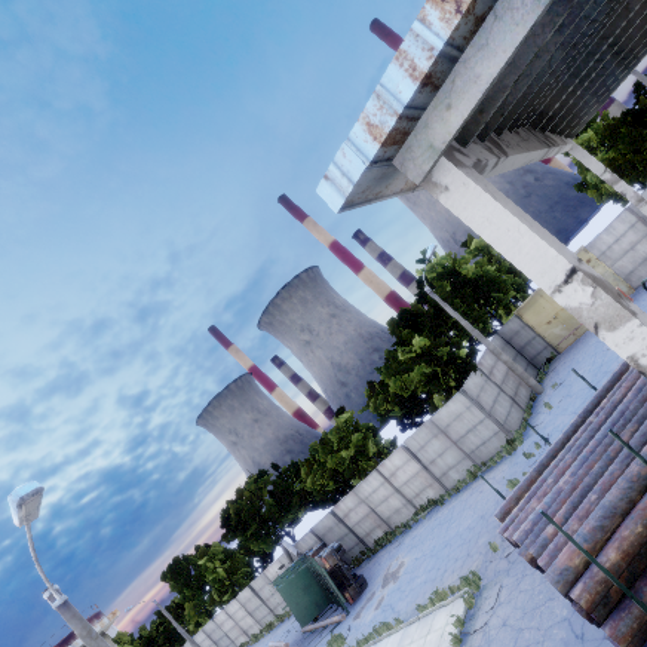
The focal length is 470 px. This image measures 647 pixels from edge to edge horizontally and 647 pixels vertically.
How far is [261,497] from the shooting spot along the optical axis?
4440 centimetres

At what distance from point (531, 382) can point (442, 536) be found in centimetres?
1015

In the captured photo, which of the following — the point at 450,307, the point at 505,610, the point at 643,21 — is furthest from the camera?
the point at 450,307

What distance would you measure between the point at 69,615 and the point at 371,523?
23788mm

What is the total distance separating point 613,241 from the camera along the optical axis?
2576 cm

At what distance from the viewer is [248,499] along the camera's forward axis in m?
43.9

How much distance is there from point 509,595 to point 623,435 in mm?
9035

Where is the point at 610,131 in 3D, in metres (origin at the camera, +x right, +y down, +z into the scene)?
(16.76, -11.17, 26.45)

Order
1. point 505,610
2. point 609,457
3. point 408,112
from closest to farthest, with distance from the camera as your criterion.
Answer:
point 408,112 → point 609,457 → point 505,610

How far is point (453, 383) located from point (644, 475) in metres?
22.6

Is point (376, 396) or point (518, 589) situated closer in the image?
point (518, 589)

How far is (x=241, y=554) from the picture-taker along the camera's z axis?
5264 cm

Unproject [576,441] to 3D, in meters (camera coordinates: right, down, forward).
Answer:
(4.65, 2.16, 8.35)

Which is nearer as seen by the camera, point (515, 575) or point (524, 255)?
point (524, 255)

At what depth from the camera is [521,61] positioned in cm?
402

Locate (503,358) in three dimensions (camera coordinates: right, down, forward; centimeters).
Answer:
(1051, 202, 2674)

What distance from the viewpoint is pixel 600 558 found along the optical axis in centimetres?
593

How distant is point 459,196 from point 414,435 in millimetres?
24778

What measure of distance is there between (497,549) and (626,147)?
75.0ft

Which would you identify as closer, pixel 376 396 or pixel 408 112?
pixel 408 112

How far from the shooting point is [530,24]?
10.0 feet

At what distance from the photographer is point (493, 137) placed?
605cm

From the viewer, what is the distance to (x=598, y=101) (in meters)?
12.7
